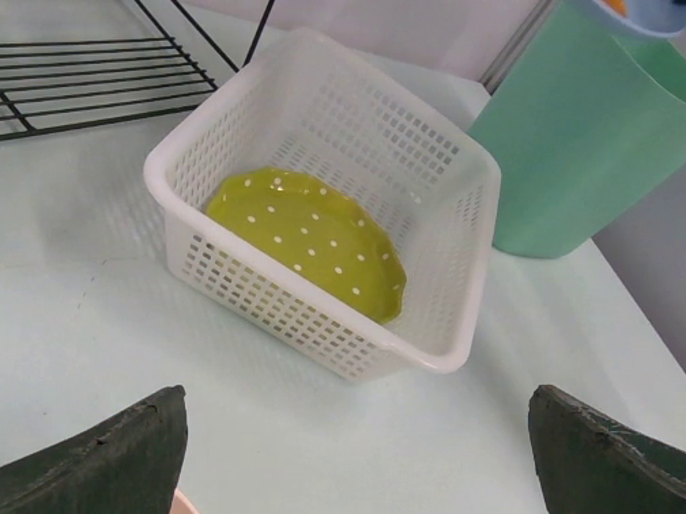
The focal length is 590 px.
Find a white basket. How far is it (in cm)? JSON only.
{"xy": [309, 114], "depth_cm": 65.1}
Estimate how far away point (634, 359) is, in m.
0.780
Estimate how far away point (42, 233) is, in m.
0.433
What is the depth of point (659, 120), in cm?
58.9
